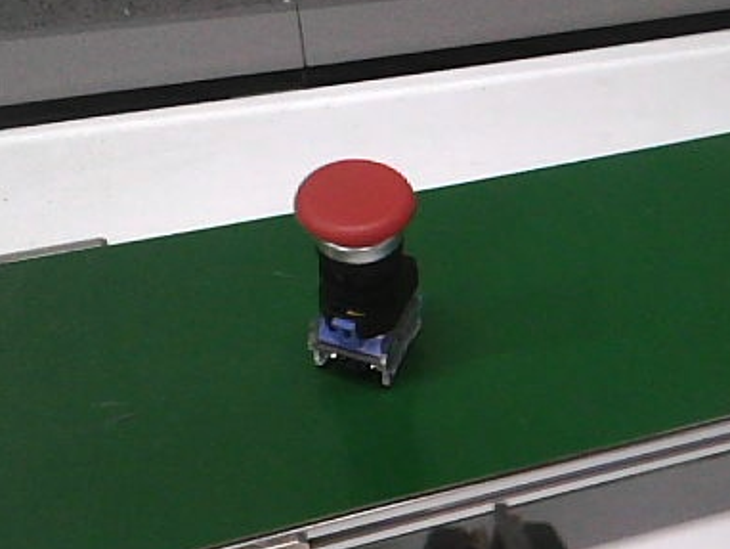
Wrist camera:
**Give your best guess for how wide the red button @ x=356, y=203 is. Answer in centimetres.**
3.6 cm

